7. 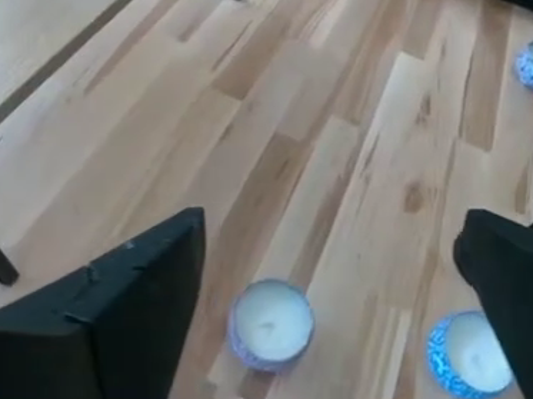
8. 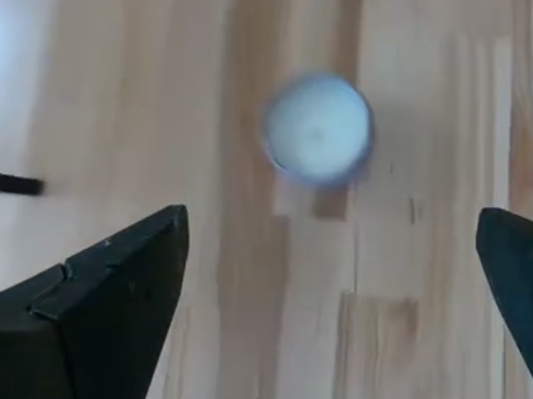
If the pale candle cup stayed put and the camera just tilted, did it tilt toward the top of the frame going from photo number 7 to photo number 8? no
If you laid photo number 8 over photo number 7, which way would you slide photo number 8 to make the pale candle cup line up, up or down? down
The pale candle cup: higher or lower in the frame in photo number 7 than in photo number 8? lower
